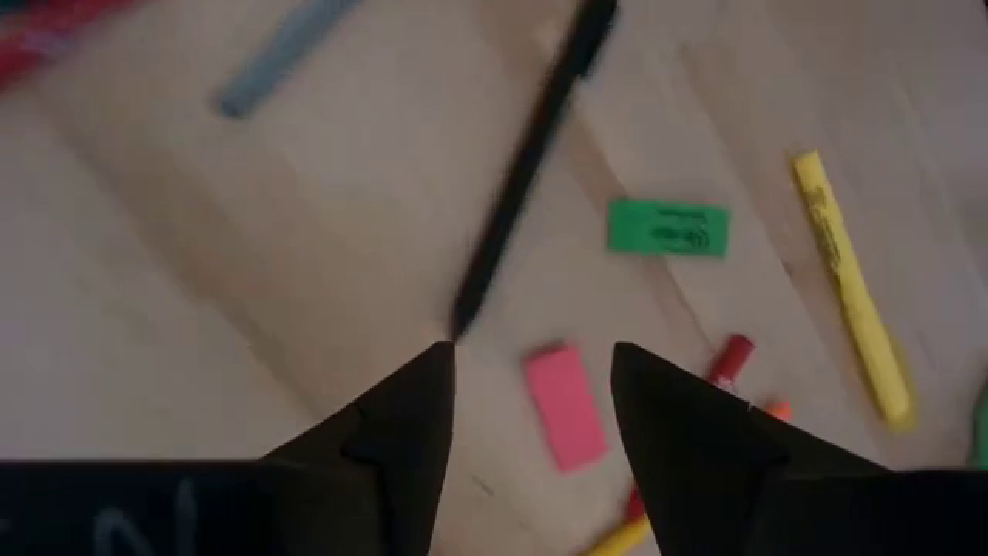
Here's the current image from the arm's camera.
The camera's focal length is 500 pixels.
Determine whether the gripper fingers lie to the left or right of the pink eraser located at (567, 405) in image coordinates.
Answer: left
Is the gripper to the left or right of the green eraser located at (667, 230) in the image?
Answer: left
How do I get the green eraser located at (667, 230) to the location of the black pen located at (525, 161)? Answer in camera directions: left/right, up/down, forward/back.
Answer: left by 2.2 inches, then up by 0.9 inches, then back by 0.6 inches
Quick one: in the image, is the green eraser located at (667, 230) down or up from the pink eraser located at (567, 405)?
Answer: up
